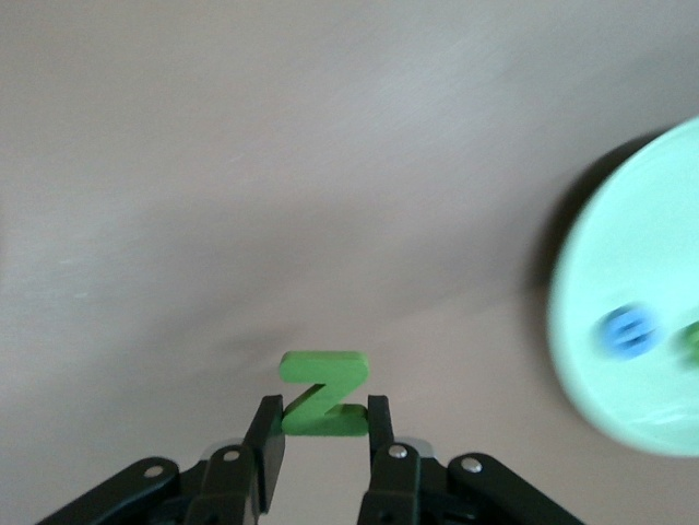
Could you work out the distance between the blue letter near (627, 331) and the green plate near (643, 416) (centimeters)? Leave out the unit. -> 5.5
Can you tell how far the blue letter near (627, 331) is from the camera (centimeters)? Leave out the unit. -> 25.5
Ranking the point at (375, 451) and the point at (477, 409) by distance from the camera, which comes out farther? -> point at (477, 409)
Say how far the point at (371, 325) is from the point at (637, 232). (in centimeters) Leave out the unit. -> 16.5
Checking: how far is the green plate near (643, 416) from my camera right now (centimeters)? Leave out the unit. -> 25.9
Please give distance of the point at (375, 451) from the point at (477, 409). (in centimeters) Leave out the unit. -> 16.6
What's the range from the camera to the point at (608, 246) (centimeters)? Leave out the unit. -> 24.7
